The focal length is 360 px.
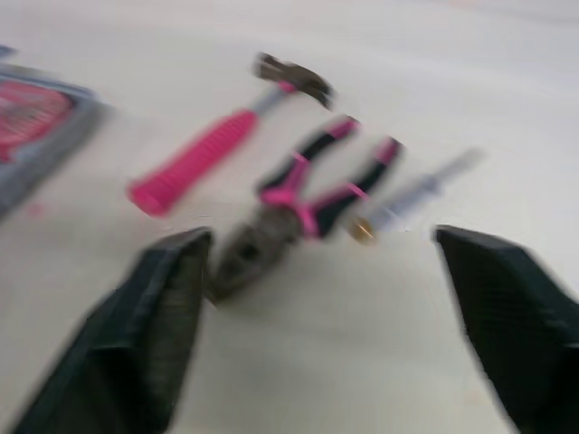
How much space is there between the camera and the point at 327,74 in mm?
300

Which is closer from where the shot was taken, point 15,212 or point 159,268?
point 159,268

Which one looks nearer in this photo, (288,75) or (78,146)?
(78,146)

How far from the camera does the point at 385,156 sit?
22.3cm

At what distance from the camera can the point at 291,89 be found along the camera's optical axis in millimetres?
275

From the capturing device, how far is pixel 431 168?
232 millimetres

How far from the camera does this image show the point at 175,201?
200mm

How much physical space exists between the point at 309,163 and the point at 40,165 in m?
0.152

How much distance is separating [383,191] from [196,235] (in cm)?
14.9

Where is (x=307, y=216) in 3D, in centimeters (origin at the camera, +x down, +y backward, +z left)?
(-0.3, -18.5, -0.8)

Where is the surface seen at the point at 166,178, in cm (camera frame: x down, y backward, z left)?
(-2.4, -19.8, 7.0)

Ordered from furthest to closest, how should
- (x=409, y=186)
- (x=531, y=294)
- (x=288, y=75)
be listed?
(x=288, y=75), (x=409, y=186), (x=531, y=294)

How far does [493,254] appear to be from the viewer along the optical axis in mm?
74

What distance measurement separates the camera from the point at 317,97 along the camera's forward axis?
0.886 feet

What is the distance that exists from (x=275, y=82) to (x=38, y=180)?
17.7 cm

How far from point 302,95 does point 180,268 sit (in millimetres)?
235

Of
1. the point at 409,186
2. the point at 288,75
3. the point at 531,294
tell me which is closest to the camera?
the point at 531,294

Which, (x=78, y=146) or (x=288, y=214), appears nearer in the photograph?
(x=288, y=214)

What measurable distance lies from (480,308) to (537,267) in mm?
16

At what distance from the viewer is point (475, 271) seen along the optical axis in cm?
8.1

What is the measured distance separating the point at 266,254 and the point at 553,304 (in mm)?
121

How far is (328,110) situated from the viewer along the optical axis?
0.882 feet

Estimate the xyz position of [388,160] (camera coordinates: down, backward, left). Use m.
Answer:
(-0.038, -0.222, -0.060)
